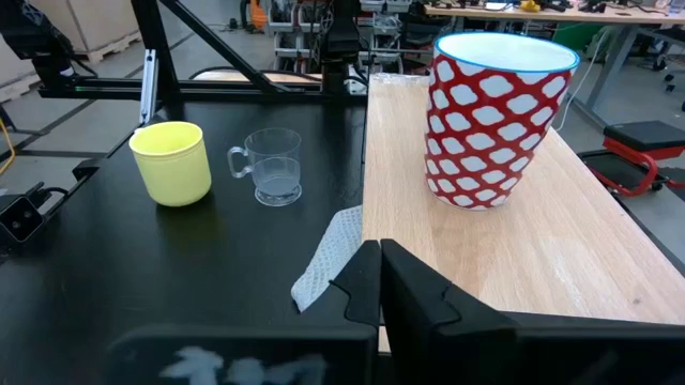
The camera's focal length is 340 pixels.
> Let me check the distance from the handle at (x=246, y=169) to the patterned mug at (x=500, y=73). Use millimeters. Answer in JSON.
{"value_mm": 358}
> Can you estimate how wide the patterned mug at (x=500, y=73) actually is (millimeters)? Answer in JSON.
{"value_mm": 75}
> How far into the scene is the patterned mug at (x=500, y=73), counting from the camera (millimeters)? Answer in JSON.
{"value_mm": 185}
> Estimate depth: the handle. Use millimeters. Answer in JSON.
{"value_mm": 467}
